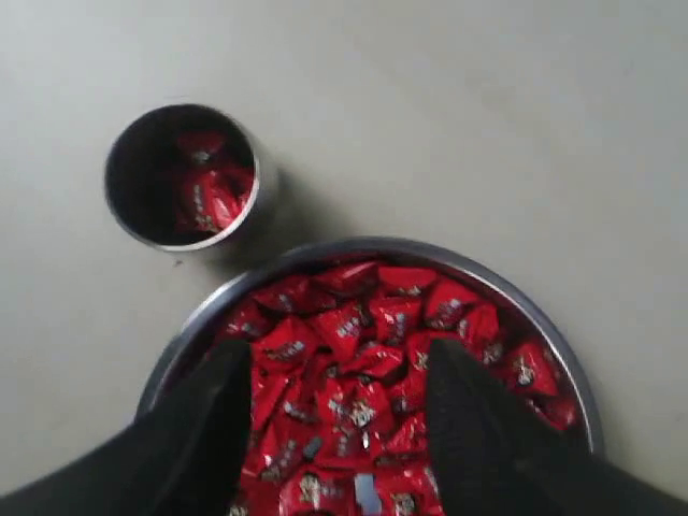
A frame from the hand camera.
**Question:** Range to the spot at pixel [40, 307] (cm)? No need to be exact. Say it as you would aloud.
**Answer:** thirty centimetres

**Question:** How far from the spot at pixel [676, 368] is the spot at pixel [555, 357] (cm)? No need to be exact. Say it as you would aloud.
**Answer:** nine centimetres

**Question:** Given 20 centimetres, is the spot at pixel [260, 99] nearer the camera than that? True or false?
**Answer:** false

**Question:** For this image, determine the depth of the spot at pixel [431, 296]. In cm, please. No need to be exact. Say it as you would aloud.
**Answer:** twenty-eight centimetres

**Question:** For the log: distance between the spot at pixel [363, 290] and the spot at pixel [431, 296] (cm)? No need to be exact. Say it as you would aloud.
**Answer:** four centimetres

**Question:** how far away is the spot at pixel [586, 332] from the spot at pixel [40, 307]
In cm, please. No need to be exact. Say it as you would aloud.
**Answer:** thirty-one centimetres

